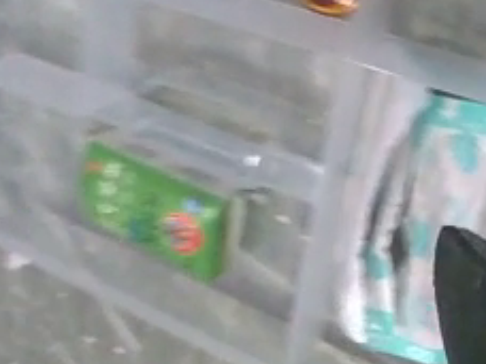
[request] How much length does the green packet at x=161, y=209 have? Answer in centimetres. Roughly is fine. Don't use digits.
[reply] six centimetres
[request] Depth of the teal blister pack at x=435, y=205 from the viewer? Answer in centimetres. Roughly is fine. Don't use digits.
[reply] twenty-four centimetres
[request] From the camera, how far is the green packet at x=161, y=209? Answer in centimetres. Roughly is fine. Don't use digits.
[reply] twenty-eight centimetres
